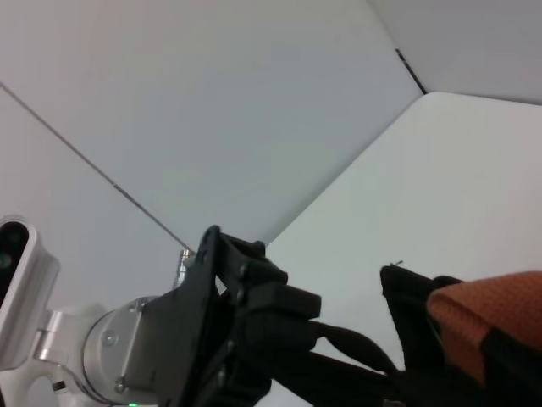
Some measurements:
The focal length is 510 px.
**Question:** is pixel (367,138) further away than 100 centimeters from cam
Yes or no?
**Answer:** no

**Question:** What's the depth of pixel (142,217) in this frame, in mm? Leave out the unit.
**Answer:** 702

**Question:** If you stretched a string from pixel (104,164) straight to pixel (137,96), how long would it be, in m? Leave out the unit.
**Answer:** 0.098

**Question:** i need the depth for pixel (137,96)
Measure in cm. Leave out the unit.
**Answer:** 65.0

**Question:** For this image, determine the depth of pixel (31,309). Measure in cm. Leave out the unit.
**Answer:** 20.8

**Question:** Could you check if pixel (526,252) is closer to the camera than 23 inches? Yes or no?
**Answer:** yes

